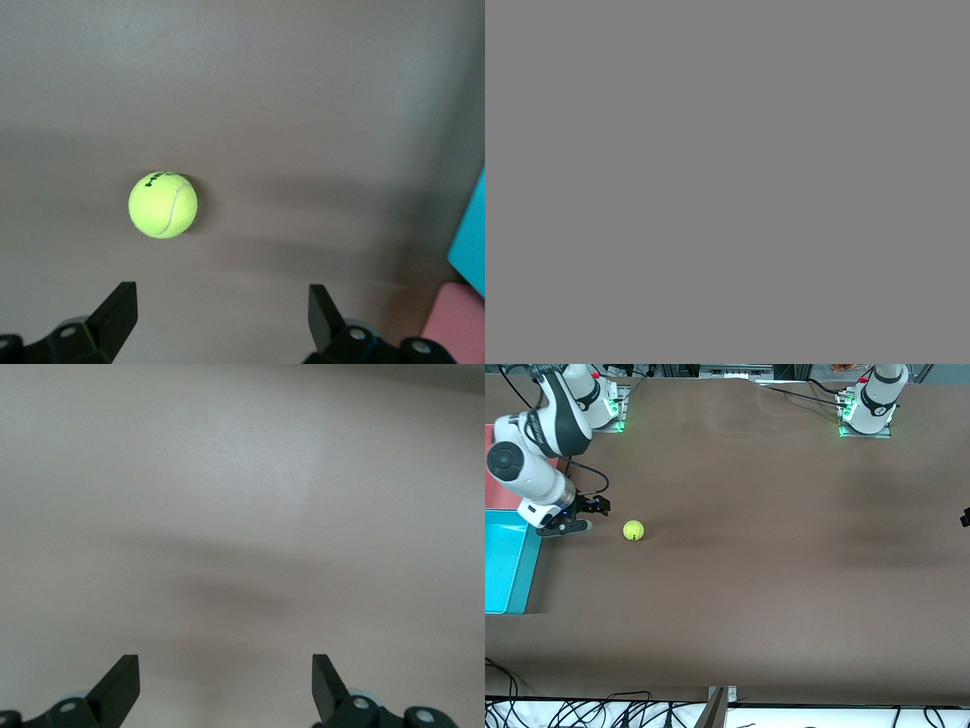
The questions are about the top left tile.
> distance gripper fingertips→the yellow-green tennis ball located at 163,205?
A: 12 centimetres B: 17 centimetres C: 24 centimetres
A: 12 centimetres
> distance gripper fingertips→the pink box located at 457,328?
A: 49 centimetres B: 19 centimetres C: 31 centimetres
C: 31 centimetres
